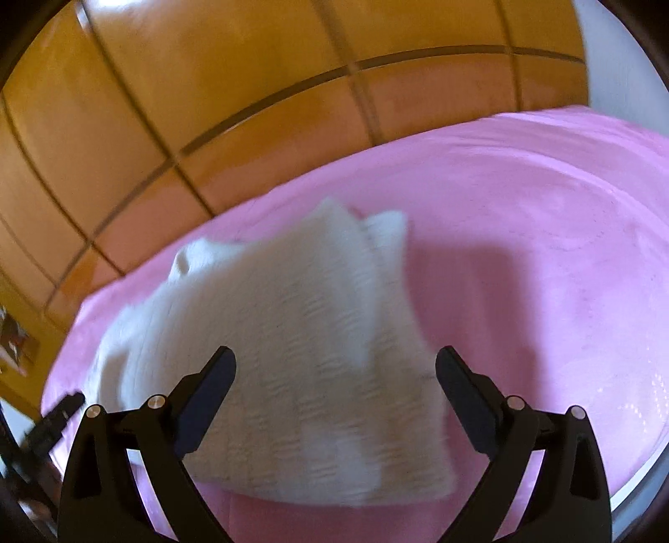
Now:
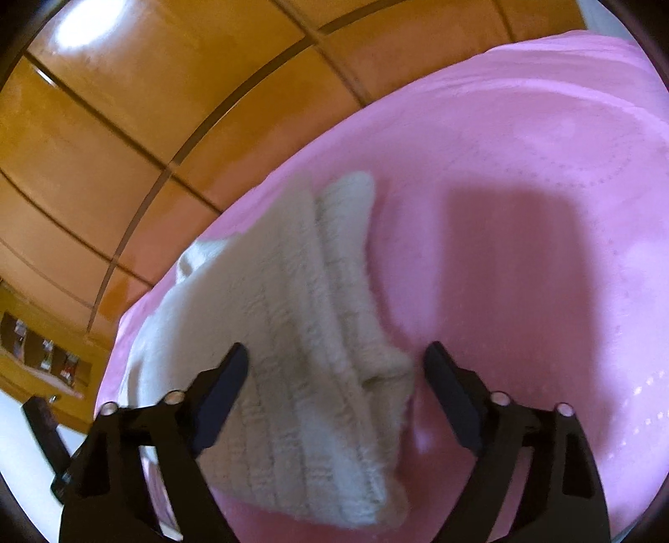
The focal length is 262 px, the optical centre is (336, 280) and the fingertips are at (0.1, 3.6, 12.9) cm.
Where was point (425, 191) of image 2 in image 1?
[443, 237]
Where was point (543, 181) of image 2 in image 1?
[537, 243]
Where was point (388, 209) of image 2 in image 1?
[413, 245]
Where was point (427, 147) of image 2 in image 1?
[445, 198]
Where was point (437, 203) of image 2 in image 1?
[453, 249]
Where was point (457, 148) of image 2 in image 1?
[471, 204]
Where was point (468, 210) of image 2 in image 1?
[479, 259]
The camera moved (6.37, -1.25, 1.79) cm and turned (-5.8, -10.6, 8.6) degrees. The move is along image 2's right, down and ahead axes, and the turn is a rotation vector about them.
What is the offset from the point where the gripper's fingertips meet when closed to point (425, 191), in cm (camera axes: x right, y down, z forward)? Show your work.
Match in image 1: (443, 237)
Lens distortion: small
With the camera's turn undone = (443, 237) rotated by (5.8, 10.6, -8.6) degrees = (498, 182)
Shift in x = 498 - 425 = 73 px
Pixels from centre = 498 - 336 = 162 px
Depth = (focal length × move right - pixels from centre × move ahead) / shift = (262 × 6.37 - 162 × 1.79) / 73 = (1668.94 - 289.98) / 73 = 1378.96 / 73 = 18.9 cm
Right of the camera ≈ 6.9 cm
Down from the camera ≈ -7.0 cm
Offset = (right, down, depth) - fingertips = (6.9, -7.0, 18.9) - (0.1, 3.6, 12.9) = (6.8, -10.6, 6.0) cm
Between the fingers? no
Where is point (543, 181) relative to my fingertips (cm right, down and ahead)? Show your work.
Match in image 1: (537, 243)
Lens distortion: too large to triangulate
Depth by eye ≈ 11.8 cm
Right of the camera ≈ 13.2 cm
Down from the camera ≈ -6.4 cm
Offset = (right, down, depth) - fingertips = (13.2, -6.4, 11.8) - (0.1, 3.6, 12.9) = (13.1, -10.0, -1.1) cm
Between the fingers? no
